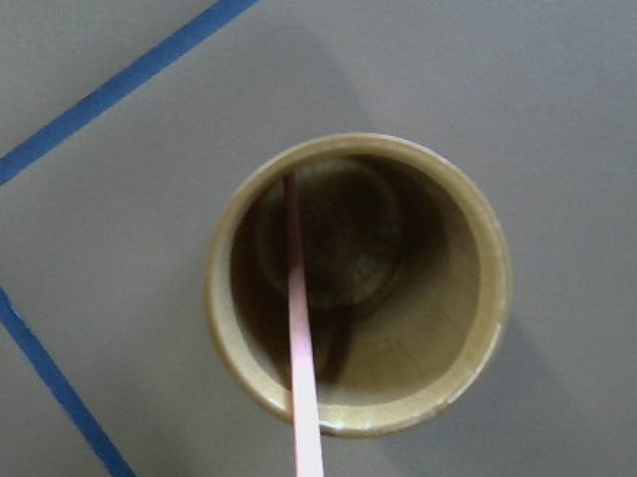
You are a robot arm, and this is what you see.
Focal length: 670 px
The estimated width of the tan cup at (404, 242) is 9 centimeters.
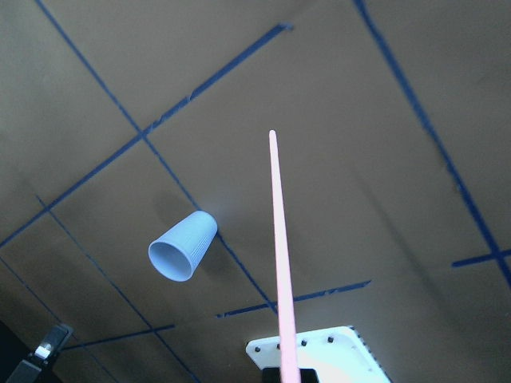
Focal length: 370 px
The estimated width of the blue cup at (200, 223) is 7 centimeters.
